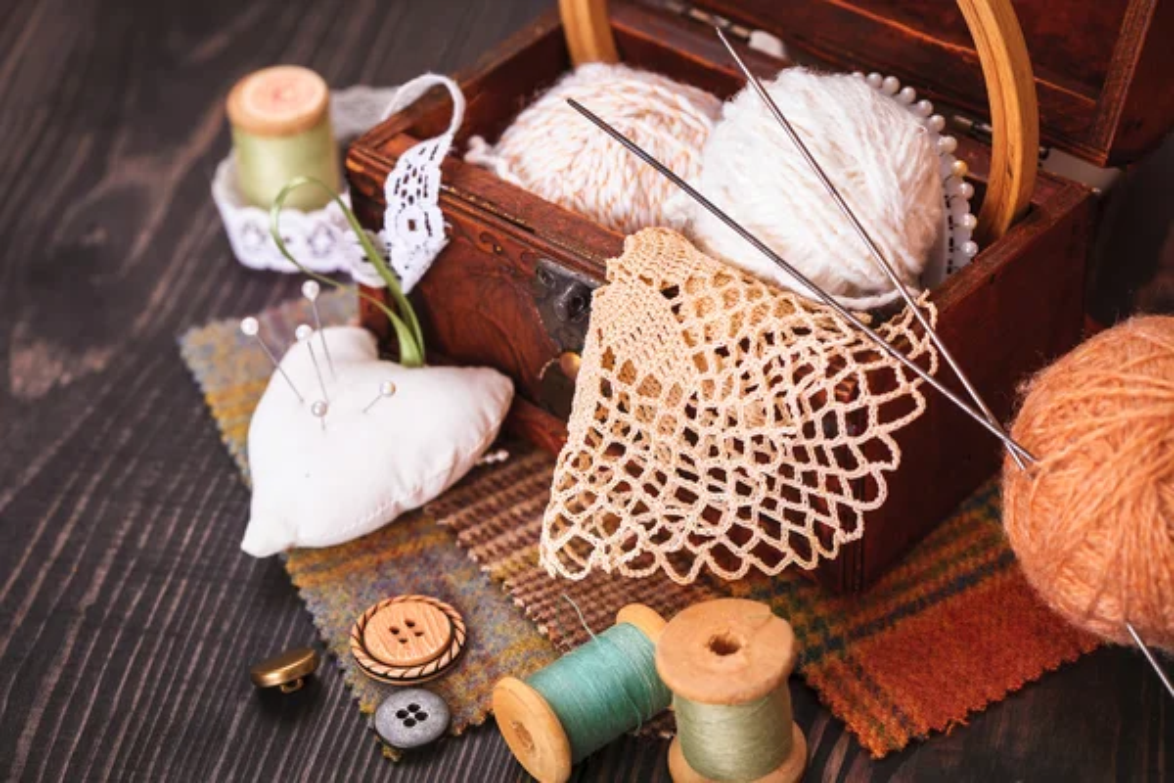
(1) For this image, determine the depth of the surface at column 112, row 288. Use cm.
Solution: About 85.5 cm
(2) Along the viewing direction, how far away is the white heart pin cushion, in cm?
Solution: About 73.7 cm
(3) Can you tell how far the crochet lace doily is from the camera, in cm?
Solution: About 67.1 cm
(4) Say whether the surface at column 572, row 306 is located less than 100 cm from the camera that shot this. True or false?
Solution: True
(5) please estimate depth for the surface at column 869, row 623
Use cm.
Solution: About 70.8 cm
